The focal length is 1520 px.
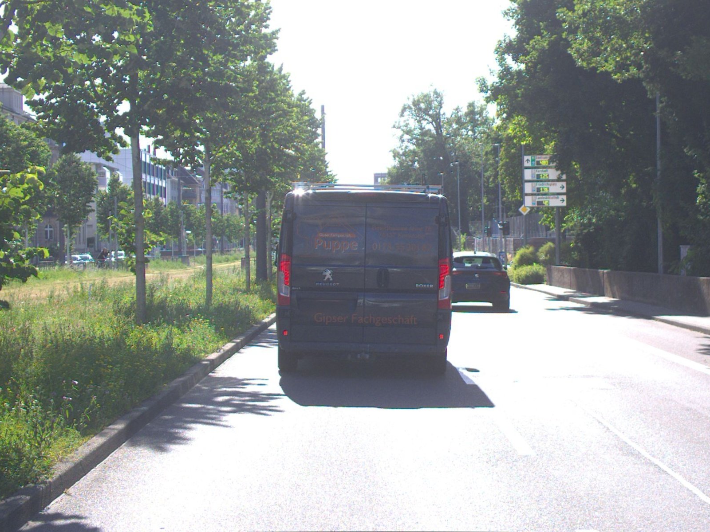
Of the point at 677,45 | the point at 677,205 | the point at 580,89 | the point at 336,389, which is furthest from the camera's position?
the point at 580,89

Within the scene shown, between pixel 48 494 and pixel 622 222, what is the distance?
45.5 meters

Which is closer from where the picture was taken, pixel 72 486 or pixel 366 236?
pixel 72 486

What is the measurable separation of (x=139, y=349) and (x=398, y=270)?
2993 mm

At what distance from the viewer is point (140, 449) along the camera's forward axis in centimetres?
1136

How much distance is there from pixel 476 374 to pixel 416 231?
2.37m

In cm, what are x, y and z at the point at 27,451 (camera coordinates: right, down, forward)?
(-194, 109, 904)

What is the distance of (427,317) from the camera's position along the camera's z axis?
1682cm

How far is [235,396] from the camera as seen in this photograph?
1523 cm

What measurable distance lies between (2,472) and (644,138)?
4335cm

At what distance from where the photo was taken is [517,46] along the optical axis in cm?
4780

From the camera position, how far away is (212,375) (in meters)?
16.6

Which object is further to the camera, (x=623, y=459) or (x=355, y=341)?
(x=355, y=341)

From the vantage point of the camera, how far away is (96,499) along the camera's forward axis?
30.1ft

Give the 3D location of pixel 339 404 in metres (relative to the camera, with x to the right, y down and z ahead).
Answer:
(-0.15, 1.32, 14.49)

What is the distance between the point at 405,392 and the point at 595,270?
3570cm

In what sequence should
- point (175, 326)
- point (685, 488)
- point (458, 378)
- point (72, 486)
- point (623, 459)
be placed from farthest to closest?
1. point (175, 326)
2. point (458, 378)
3. point (623, 459)
4. point (685, 488)
5. point (72, 486)

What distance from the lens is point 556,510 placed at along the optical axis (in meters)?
8.99

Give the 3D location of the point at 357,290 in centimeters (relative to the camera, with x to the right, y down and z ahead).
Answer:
(3, 27, 1689)

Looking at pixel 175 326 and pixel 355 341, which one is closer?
pixel 355 341

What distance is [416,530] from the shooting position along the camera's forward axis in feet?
26.9

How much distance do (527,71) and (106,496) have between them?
40.8m

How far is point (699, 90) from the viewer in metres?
36.1
